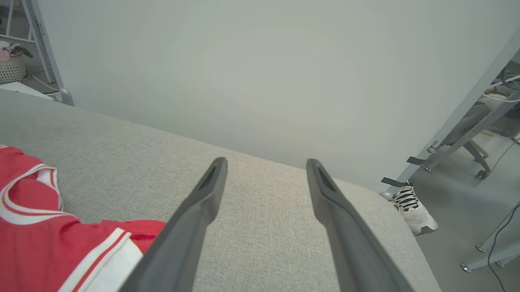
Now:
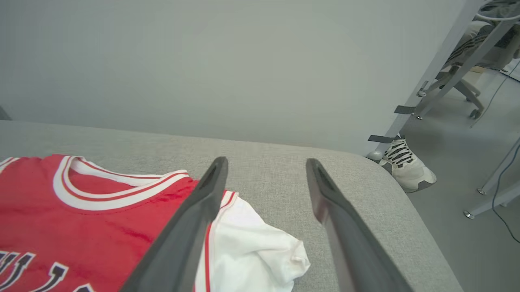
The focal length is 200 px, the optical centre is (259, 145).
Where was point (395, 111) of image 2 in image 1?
[408, 160]
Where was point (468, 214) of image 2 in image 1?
[465, 267]
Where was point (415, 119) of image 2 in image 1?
[424, 170]
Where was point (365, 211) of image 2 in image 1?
[379, 234]
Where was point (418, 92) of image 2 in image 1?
[428, 148]
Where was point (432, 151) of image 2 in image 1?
[437, 203]
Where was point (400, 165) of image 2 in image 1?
[406, 209]
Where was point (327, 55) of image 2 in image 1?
[358, 107]
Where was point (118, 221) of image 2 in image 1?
hidden
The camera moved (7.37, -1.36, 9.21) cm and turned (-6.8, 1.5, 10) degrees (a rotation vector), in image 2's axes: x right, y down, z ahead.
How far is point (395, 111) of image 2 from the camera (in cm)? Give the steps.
In image 1: (408, 160)
Lens distortion: small
Without the rotation = (408, 160) rotated by (6.8, -1.5, -10) degrees = (399, 111)
Shift in x = 399 - 395 = 4 px, too small to triangulate
Depth by eye ≈ 46.7 cm
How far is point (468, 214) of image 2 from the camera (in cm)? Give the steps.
In image 1: (465, 267)
Lens distortion: too large to triangulate
Depth by eye ≈ 73.3 cm
